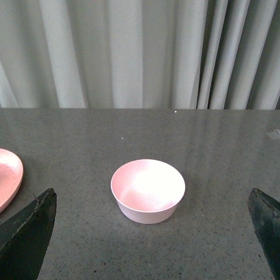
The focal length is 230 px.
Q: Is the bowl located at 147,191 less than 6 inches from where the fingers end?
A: no
